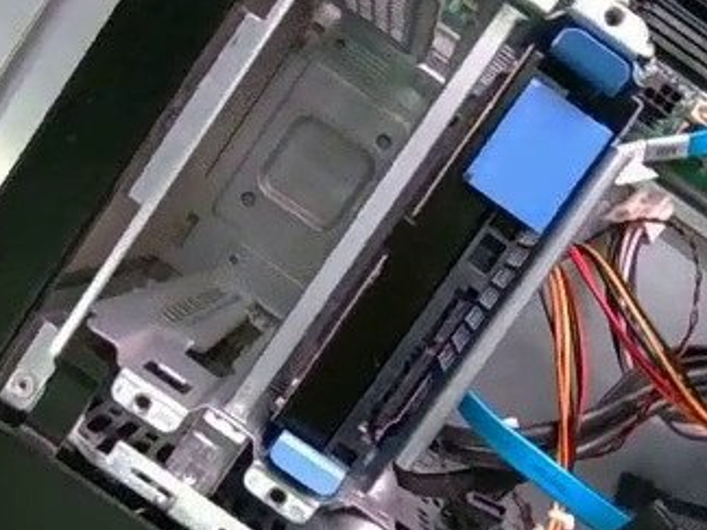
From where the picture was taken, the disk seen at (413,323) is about 18.9 centimetres away.
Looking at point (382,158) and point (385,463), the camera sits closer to point (385,463).
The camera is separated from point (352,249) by 18.8 centimetres.
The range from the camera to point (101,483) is 18.0 centimetres.
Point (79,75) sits 16.8 centimetres from the camera.
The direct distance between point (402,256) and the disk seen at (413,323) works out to 1.5 centimetres.
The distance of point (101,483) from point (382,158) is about 18.9 centimetres.
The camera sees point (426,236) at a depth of 18.8 centimetres.
